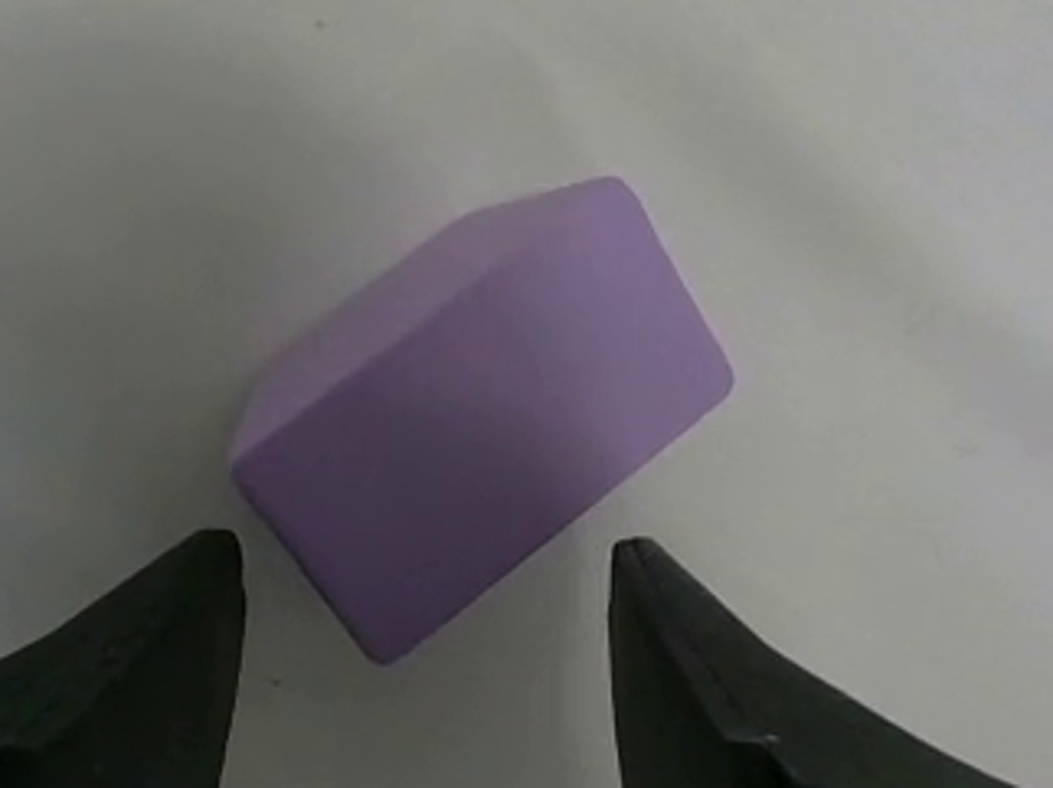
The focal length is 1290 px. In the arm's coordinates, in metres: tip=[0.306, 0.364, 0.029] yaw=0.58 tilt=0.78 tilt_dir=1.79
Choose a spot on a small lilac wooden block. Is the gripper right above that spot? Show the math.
Small lilac wooden block: at (511, 371)
Where the gripper would land: (420, 567)
Error right in the picture ~ 0.006 m
Error up in the picture ~ 0.024 m
Picture right, in the arm's axes = (cos(yaw), sin(yaw)) = (cos(0.58), sin(0.58)) = (0.836, 0.548)
Picture up, in the arm's axes = (-sin(yaw), cos(yaw)) = (-0.548, 0.836)
Move = error right * picture right + error up * picture up = 0.006 * (0.836, 0.548) + 0.024 * (-0.548, 0.836) = (-0.008, 0.023) m
Goal = tip + move = (0.306, 0.364) + (-0.008, 0.023) = (0.298, 0.387) m
Distance to move = sqrt((-0.008)**2 + 0.023**2) = 0.024 m
Lined up (within 0.02 m)? 0.024 >= 0.02, so no
